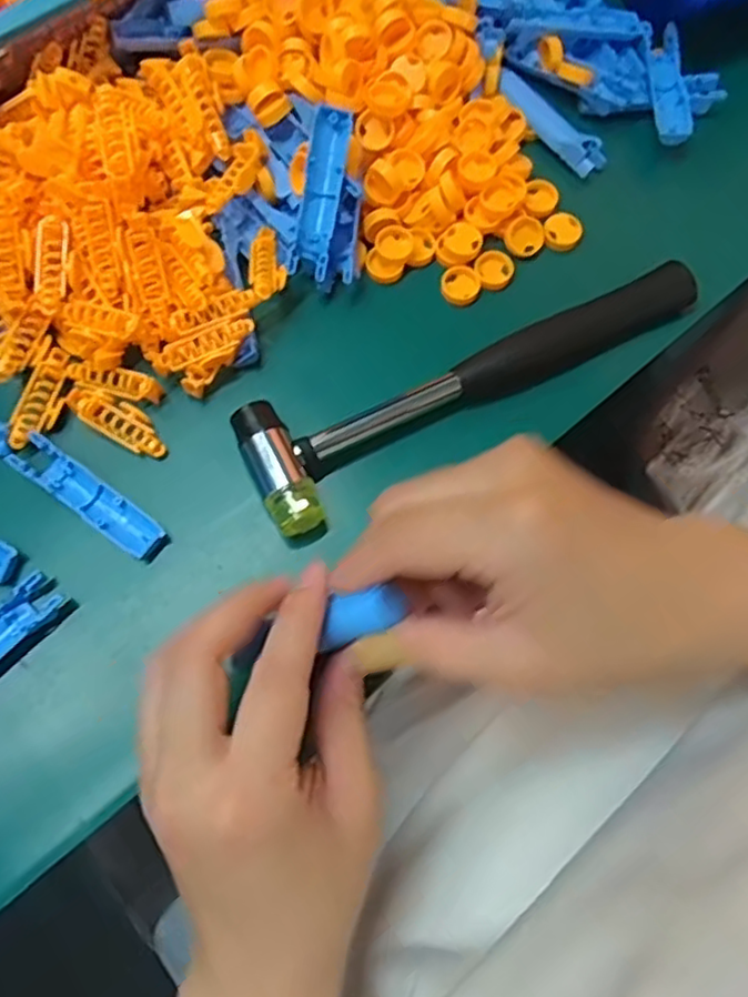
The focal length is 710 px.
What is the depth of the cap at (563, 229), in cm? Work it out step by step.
Opposite edges: (562, 211), (562, 252)
Actual size ≈ 2.2 cm
Size in the image = 252 − 211 = 41 px
Depth = focal length × actual size ÷ size in the image = 710 × 2.2 ÷ 41 = 38.1 cm
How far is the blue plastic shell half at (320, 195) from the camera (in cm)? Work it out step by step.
Opposite edges: (343, 110), (315, 282)
Actual size ≈ 8.4 cm
Size in the image = √((343 − 315)² + (282 − 110)²) = 174 px
Depth = focal length × actual size ÷ size in the image = 710 × 8.4 ÷ 174 = 34.3 cm
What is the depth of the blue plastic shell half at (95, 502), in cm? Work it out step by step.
Opposite edges: (0, 429), (161, 550)
Actual size ≈ 9.2 cm
Size in the image = √((161 − 0)² + (550 − 429)²) = 201 px
Depth = focal length × actual size ÷ size in the image = 710 × 9.2 ÷ 201 = 32.5 cm
